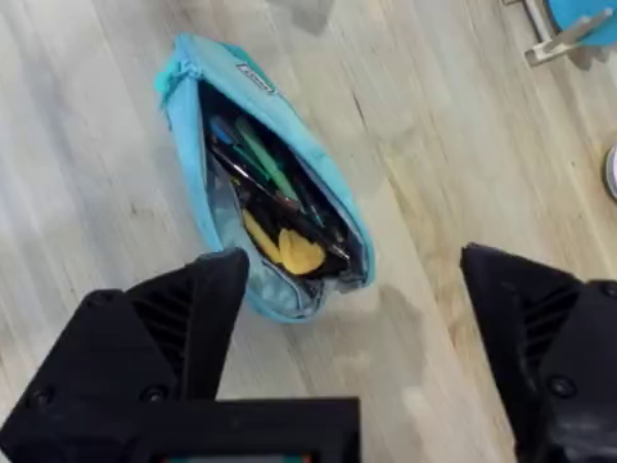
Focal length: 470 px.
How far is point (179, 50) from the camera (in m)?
0.32
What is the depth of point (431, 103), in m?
0.45
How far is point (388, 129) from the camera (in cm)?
43.6
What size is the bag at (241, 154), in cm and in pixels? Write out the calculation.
Physical span ≈ 21.9 cm
Edge pixels: (176, 40), (324, 299)
Span in the image = sqrt((324 - 176)^2 + (299 - 40)^2) = 298 px
